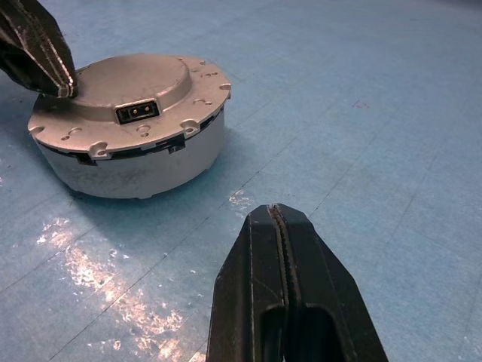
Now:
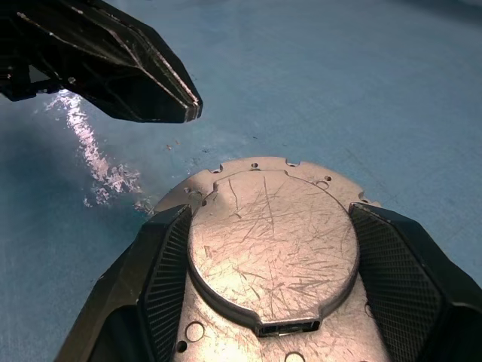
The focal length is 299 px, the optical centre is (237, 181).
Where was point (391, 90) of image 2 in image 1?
[243, 19]
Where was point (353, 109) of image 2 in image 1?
[213, 35]
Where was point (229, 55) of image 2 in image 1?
[103, 12]
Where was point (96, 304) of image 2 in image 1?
on the gripper
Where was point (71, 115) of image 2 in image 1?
out of view
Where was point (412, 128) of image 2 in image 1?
[257, 40]
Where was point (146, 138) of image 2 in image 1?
hidden
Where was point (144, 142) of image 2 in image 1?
hidden
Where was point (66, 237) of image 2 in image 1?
out of view
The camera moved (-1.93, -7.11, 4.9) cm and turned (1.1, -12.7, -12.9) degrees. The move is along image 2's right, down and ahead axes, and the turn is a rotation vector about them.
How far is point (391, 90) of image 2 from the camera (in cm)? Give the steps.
Match in image 1: (243, 19)
Lens distortion: small
Corrected for the turn = (243, 19) rotated by (-1.1, 12.7, 12.9) degrees = (347, 33)
Shift in y = 33 − 90 = -57 px
Pixels from centre = 33 − 181 = -148 px
Depth = (focal length × move down − pixels from centre × move ahead) / shift = (299 × (-7.11) − (-148) × 4.9) / (-57) = (-2125.89 − (-725.2)) / (-57) = -1400.69 / (-57) = 24.6 cm
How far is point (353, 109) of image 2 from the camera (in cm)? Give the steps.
Match in image 1: (213, 35)
Lens distortion: small
Corrected for the turn = (213, 35) rotated by (-1.1, 12.7, 12.9) degrees = (312, 45)
Shift in y = 45 − 109 = -64 px
Pixels from centre = 45 − 181 = -136 px
Depth = (focal length × move down − pixels from centre × move ahead) / shift = (299 × (-7.11) − (-136) × 4.9) / (-64) = (-2125.89 − (-666.4)) / (-64) = -1459.49 / (-64) = 22.8 cm
